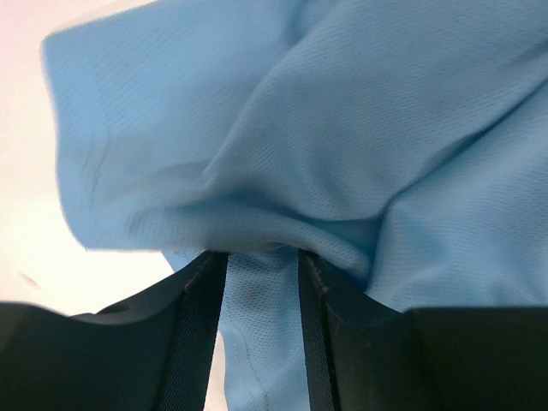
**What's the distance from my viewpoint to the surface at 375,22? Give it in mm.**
97 millimeters

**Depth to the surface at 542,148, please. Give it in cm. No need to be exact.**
10 centimeters

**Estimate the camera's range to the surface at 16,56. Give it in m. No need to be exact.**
0.12 meters

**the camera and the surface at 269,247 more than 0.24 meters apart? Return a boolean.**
false

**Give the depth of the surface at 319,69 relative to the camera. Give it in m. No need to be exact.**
0.10 meters

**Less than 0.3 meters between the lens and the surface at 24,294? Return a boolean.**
true

